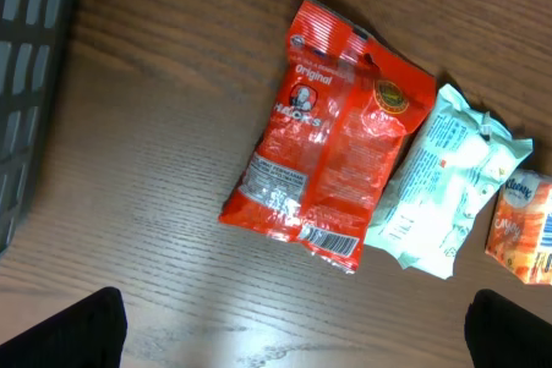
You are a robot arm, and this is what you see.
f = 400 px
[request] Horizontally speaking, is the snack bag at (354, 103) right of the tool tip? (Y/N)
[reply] Y
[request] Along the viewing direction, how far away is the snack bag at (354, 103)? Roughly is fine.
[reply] It's roughly 259 millimeters from the lens.
